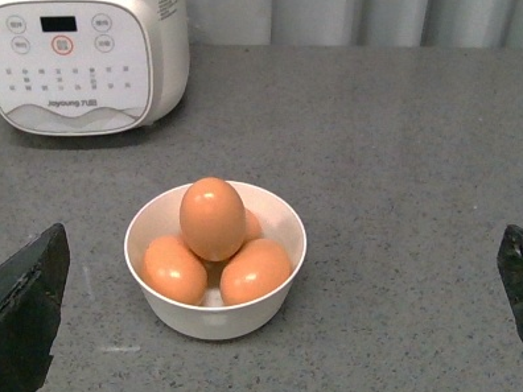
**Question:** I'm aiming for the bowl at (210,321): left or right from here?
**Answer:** Left.

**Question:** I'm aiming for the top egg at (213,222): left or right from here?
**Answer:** Left.

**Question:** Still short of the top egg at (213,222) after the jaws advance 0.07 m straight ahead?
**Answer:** Yes.

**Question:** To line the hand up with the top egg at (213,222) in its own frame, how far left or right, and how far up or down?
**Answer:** Left: 0.019 m, then down: 0.146 m.

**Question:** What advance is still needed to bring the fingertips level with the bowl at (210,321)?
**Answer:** 0.132 m.

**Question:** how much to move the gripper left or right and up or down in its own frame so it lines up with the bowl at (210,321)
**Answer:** Left: 0.020 m, then down: 0.187 m.

